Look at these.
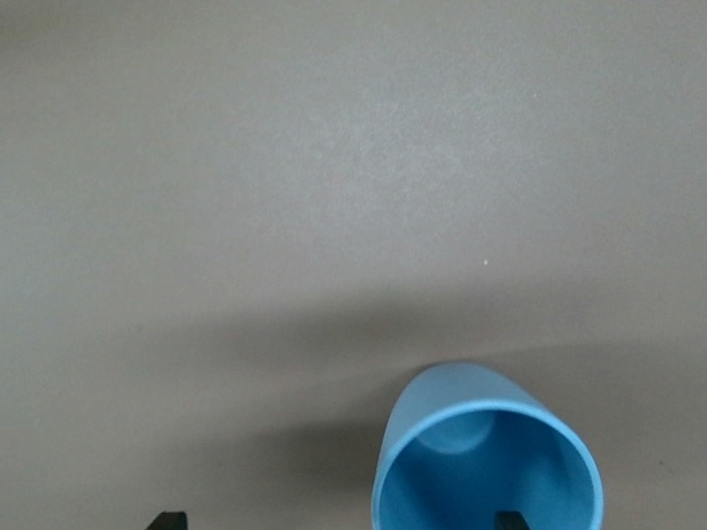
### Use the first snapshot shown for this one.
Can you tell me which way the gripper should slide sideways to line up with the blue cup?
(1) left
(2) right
2

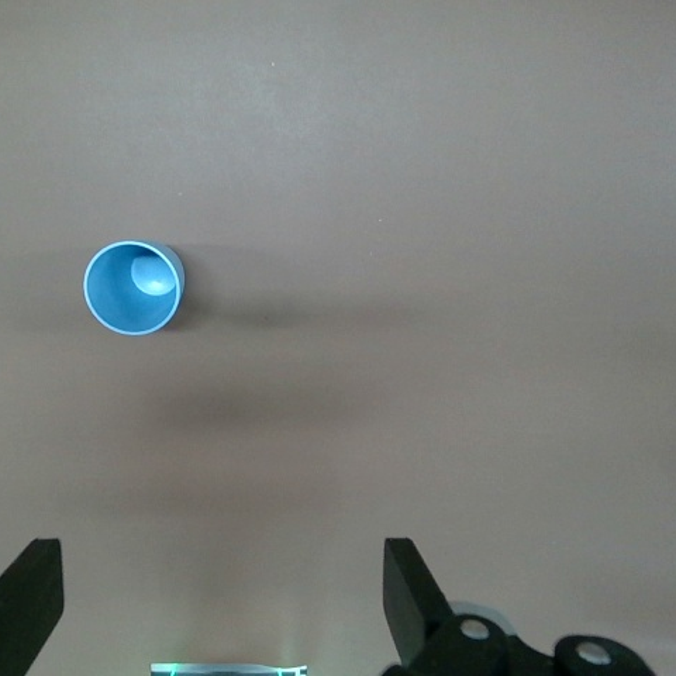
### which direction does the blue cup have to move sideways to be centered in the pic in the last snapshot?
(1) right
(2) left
1

